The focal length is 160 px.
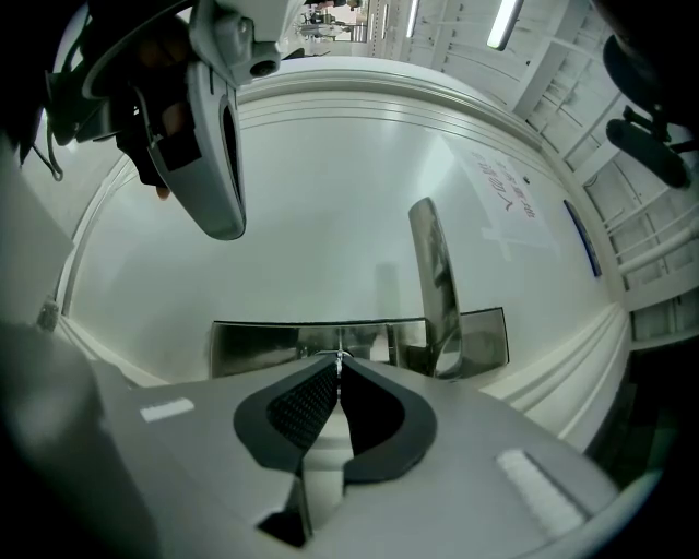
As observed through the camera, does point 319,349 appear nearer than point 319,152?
Yes

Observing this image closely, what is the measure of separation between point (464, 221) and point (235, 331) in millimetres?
315

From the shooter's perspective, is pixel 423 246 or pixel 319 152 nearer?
pixel 423 246

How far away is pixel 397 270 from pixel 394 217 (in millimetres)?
71

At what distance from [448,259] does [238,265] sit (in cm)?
20.1

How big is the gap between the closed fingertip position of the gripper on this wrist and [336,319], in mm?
47

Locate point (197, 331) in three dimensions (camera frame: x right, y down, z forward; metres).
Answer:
(-0.165, 0.062, 0.139)

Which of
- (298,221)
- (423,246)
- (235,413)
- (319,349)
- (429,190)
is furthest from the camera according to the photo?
(429,190)

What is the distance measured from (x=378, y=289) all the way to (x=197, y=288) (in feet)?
0.684

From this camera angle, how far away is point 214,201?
7.7cm

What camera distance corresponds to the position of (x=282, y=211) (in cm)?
19.3

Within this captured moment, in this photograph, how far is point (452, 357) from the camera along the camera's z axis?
0.279ft

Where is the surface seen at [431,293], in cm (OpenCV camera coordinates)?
(5.6, 1.2, 10.2)

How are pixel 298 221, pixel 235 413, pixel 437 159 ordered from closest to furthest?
pixel 235 413
pixel 298 221
pixel 437 159

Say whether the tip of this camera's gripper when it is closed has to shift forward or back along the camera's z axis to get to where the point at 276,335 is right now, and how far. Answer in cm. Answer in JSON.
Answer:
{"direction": "forward", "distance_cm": 3.3}

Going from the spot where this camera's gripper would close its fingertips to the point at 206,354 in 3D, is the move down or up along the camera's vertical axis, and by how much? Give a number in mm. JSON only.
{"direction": "down", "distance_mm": 30}

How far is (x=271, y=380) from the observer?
71 millimetres

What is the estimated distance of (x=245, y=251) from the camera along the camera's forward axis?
0.173 meters

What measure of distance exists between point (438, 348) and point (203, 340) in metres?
0.216

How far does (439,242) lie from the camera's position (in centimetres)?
10.4

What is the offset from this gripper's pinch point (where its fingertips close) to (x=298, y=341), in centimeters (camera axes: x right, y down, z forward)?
(-3.7, 0.6, 3.2)

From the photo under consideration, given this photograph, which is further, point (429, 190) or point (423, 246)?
point (429, 190)

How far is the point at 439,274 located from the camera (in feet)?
0.329

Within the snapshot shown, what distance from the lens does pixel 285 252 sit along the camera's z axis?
17.4 centimetres

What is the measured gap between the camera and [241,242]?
0.578 feet

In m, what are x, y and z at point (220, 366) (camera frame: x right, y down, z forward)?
(-0.125, 0.089, 0.126)

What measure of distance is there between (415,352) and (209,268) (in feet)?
0.766
